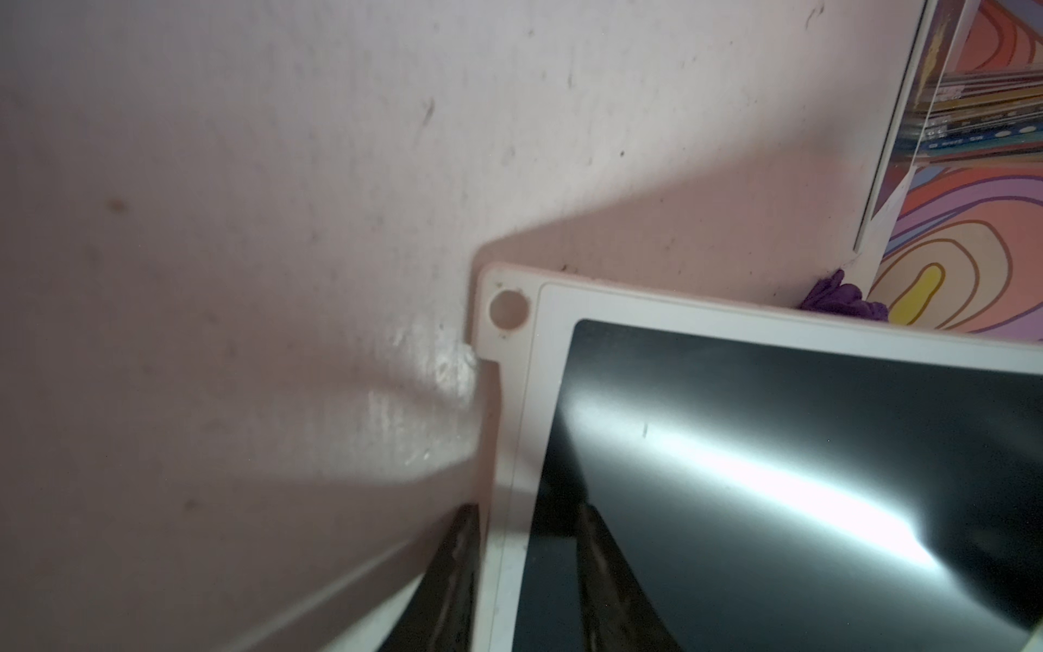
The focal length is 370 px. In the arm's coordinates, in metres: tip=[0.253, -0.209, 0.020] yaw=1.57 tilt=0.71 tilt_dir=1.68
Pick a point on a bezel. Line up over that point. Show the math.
Bezel: at (508, 452)
Spot straight below the gripper: (522, 527)
Gap right in the picture ≈ -0.004 m
Gap up in the picture ≈ 0.026 m
Picture right, in the arm's axes = (cos(yaw), sin(yaw)) = (cos(1.57), sin(1.57)) = (0.001, 1.000)
Picture up, in the arm's axes = (-sin(yaw), cos(yaw)) = (-1.000, 0.001)
Move = gap right × picture right + gap up × picture up = -0.004 × (0.001, 1.000) + 0.026 × (-1.000, 0.001) = (-0.026, -0.004) m
Goal = tip + move = (0.253, -0.209) + (-0.026, -0.004) = (0.227, -0.213) m
Length of the move = √((-0.026)² + (-0.004)²) = 0.026 m
Lined up before the move (within 0.02 m)? 0.026 ≥ 0.02, so no
